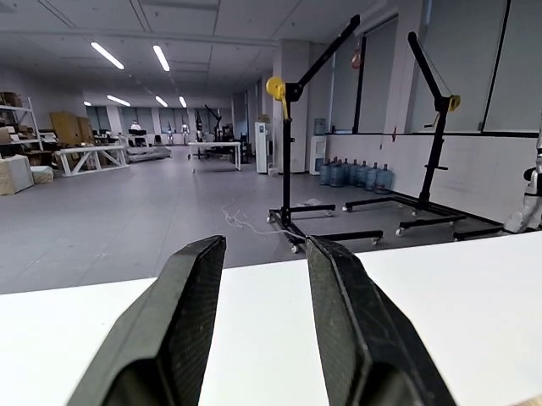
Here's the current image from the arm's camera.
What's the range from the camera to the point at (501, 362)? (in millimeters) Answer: 312 millimeters
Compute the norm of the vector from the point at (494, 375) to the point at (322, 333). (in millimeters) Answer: 358 millimeters
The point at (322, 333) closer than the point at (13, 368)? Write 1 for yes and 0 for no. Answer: 1
